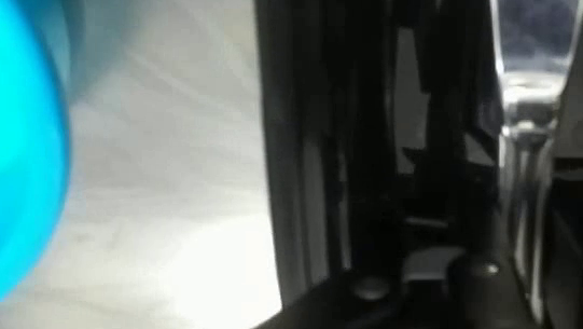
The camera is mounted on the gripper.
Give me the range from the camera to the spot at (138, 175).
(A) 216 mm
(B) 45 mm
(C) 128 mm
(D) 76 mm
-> (A)
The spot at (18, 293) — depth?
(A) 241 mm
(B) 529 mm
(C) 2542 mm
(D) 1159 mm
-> (A)
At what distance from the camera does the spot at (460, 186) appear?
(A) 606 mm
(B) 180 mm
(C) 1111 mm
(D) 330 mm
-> (B)
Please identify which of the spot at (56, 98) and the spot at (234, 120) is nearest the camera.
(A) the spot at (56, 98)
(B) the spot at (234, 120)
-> (A)
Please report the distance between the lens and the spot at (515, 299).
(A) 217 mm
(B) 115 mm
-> (B)
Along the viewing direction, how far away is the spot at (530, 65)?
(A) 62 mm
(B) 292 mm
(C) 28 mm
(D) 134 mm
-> (D)
